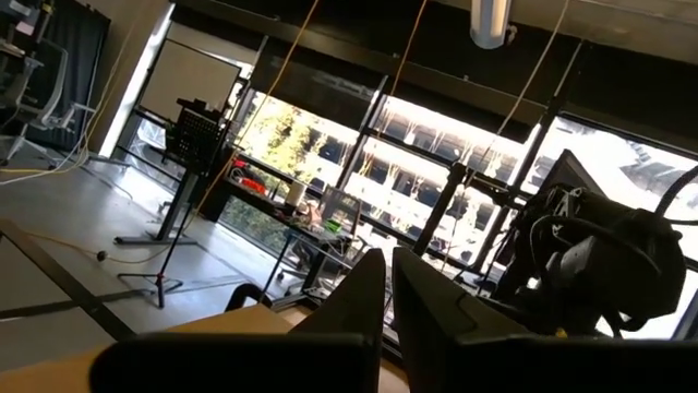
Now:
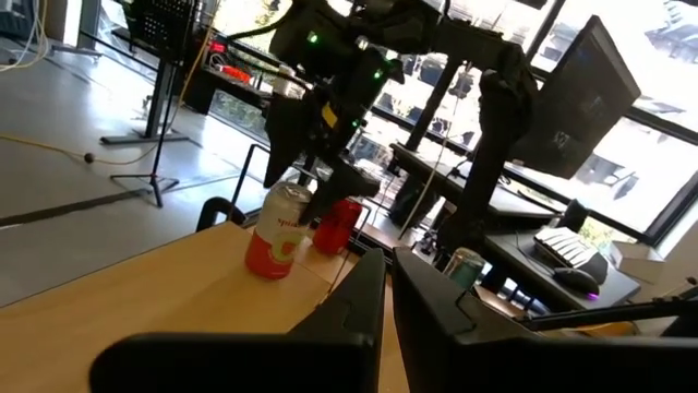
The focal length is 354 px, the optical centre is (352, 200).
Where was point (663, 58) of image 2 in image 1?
[641, 190]
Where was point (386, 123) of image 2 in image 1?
[387, 238]
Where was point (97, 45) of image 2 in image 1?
[128, 157]
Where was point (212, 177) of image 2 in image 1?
[215, 281]
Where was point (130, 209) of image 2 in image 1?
[130, 308]
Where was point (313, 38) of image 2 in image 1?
moved
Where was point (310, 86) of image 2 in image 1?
moved
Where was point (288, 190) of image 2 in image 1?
moved
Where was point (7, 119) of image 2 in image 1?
[34, 216]
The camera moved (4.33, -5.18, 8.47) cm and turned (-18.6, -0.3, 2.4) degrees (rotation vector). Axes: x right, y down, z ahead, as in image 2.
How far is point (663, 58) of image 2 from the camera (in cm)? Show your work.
Same point in image 1: (641, 190)
Lens distortion: small
Corrected for the turn = (641, 190) rotated by (18.6, 0.3, -2.4) degrees = (662, 56)
Parallax in y = 56 - 58 = -2 px, too small to triangulate
Depth: about 261.8 cm
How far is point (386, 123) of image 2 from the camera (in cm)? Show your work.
Same point in image 1: (387, 238)
Lens distortion: small
Corrected for the turn = (387, 238) rotated by (18.6, 0.3, -2.4) degrees = (389, 120)
Parallax in x = 389 - 386 = 3 px, too small to triangulate
Depth: about 326.0 cm
